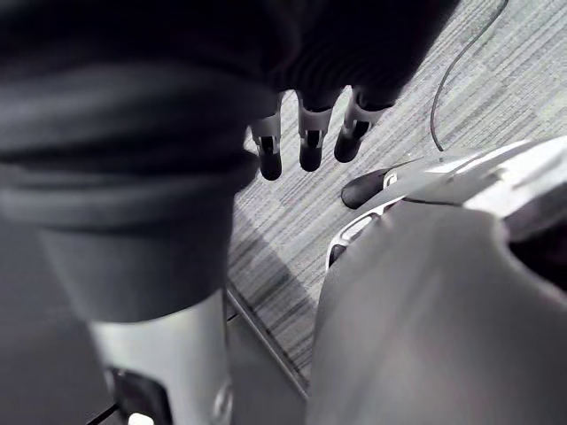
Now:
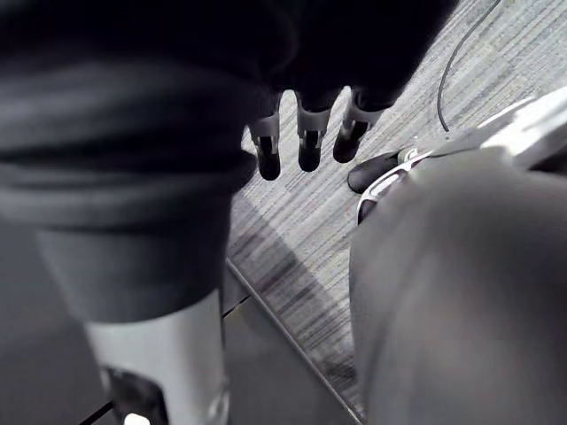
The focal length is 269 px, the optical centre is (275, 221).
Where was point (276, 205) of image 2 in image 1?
[271, 219]
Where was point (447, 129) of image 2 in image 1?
[441, 148]
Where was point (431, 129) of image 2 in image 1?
[425, 146]
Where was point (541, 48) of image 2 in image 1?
[534, 68]
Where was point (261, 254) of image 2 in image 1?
[255, 268]
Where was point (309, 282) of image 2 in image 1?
[302, 297]
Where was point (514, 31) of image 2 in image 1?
[507, 51]
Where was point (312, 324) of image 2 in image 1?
[304, 340]
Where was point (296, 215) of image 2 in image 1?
[290, 229]
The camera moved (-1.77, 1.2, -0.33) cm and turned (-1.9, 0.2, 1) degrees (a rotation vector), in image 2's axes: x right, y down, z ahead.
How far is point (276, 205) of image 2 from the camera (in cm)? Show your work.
Match in image 1: (271, 219)
Lens distortion: small
With the camera's turn undone = (271, 219) rotated by (1.9, -0.2, -1) degrees = (270, 210)
Disparity in x = 270 - 276 = -6 px, too small to triangulate
Depth by eye ≈ 70.7 cm
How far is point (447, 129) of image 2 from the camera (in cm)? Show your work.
Match in image 1: (441, 148)
Lens distortion: small
With the camera's turn undone = (441, 148) rotated by (1.9, -0.2, -1) degrees = (440, 136)
Disparity in x = 440 - 447 = -7 px, too small to triangulate
Depth by eye ≈ 54.6 cm
